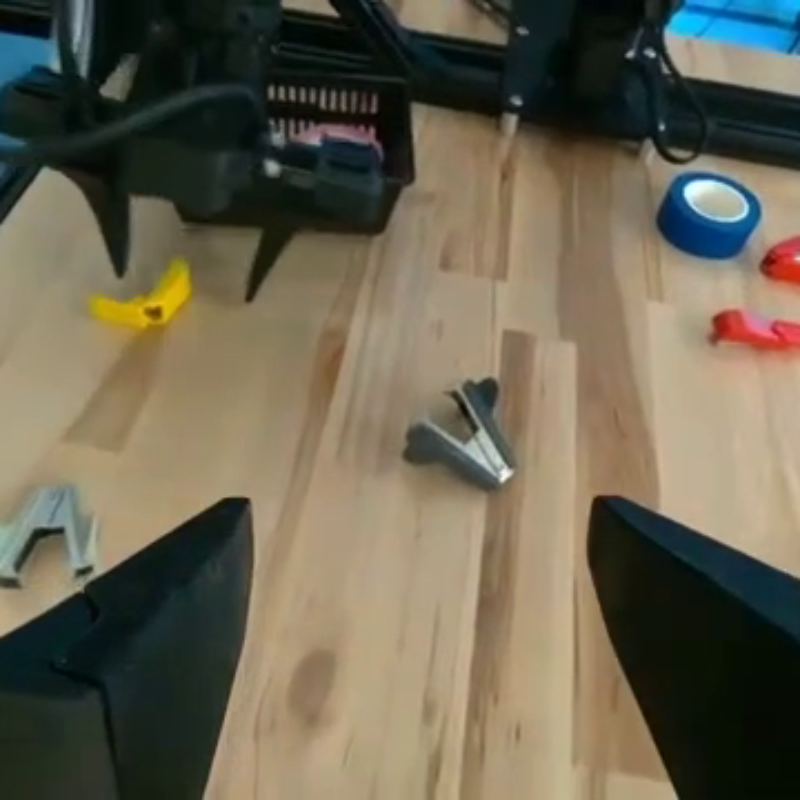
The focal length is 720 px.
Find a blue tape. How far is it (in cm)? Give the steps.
Pixel: (710, 214)
Endpoints: (667, 194), (749, 235)
Span in the image = √((749 - 667)² + (235 - 194)²) = 92 px
Actual span ≈ 5.8 cm
Distance from the camera = focal length × actual span / span in the image = 720 × 5.8 / 92 = 45.4 cm
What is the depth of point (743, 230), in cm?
47.0
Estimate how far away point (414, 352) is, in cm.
41.5
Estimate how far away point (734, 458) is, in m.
0.389
